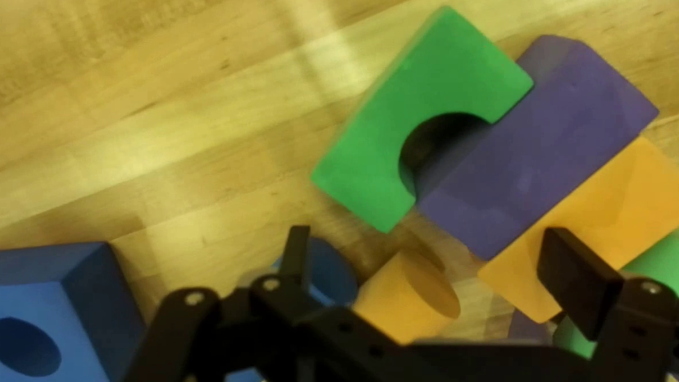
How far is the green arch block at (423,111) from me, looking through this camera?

approx. 14.1 centimetres

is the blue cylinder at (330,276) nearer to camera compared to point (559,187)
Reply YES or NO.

NO

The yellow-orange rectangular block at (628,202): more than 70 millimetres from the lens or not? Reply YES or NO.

YES

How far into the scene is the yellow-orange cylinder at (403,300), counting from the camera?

approx. 17.2 centimetres

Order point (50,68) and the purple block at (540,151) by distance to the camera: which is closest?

the purple block at (540,151)

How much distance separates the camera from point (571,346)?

approx. 16.8 centimetres

